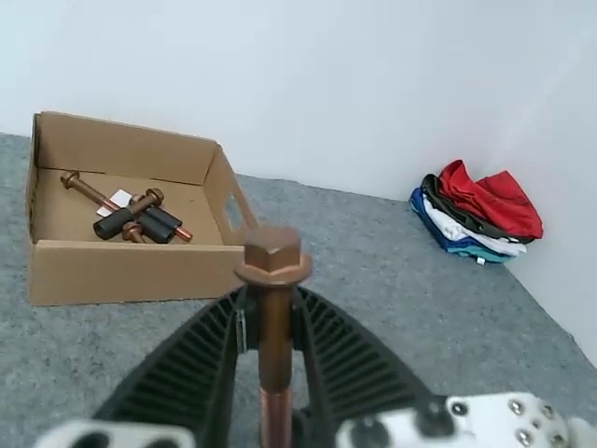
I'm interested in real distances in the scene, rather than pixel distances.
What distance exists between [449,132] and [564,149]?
18.2cm

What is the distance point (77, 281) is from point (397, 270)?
0.41 meters

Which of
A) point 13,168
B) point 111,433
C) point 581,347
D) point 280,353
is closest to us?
point 111,433

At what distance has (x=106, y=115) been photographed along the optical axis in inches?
19.22

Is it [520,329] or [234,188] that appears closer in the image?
[234,188]

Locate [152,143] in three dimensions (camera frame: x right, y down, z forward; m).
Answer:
(-0.161, -0.090, 0.469)

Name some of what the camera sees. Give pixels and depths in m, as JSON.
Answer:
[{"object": "copper bolt", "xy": [271, 309], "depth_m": 0.115}, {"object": "box", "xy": [111, 270], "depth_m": 0.327}]

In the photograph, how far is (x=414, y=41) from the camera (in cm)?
57.6

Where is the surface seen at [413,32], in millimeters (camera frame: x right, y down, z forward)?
(156, -258, 567)

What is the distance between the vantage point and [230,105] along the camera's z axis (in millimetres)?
537

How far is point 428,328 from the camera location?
520 mm

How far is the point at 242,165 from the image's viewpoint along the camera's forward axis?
1.981ft

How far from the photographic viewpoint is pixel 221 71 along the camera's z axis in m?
0.51

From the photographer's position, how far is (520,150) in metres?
0.75

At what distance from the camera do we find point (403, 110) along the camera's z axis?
0.65 metres

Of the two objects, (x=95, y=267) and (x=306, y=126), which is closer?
(x=95, y=267)

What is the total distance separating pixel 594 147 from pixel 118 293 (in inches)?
27.36

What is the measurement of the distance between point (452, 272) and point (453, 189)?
157 mm
